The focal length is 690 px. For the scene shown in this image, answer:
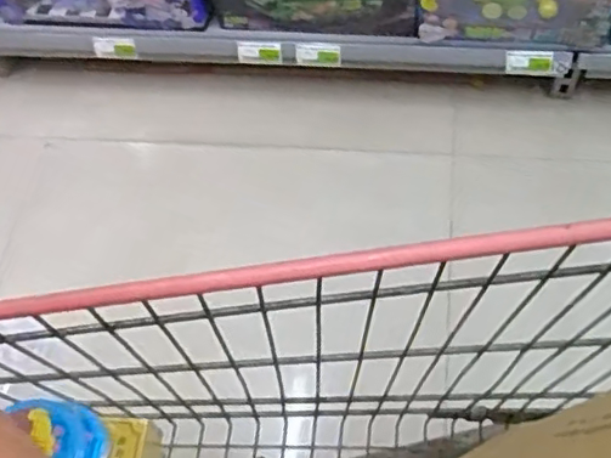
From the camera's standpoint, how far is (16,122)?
1443 millimetres

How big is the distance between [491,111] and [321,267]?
101.6 centimetres

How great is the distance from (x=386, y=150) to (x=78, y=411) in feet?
2.806

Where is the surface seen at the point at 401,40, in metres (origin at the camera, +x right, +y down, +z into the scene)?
(0.171, -0.336, 1.210)

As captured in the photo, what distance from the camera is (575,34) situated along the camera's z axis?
110.8 centimetres

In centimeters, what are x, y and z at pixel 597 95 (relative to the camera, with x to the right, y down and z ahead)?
(55.6, -25.5, 126.9)

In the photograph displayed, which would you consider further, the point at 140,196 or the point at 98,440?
the point at 140,196

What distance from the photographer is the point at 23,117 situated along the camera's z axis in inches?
56.98

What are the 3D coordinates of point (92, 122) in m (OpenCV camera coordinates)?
(-0.426, -0.218, 1.434)

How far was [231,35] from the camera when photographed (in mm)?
1263

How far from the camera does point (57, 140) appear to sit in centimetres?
141.6

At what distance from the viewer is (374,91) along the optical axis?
4.430 ft

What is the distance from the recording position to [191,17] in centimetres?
124.1

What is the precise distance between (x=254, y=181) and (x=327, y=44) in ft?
1.005

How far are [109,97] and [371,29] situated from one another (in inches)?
22.83

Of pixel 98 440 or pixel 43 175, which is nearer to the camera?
pixel 98 440

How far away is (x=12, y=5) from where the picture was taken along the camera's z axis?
131.6 cm

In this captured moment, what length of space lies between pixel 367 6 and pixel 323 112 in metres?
0.254

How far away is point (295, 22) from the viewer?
123.1cm

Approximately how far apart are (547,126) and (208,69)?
69.4cm

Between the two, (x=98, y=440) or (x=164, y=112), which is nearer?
(x=98, y=440)
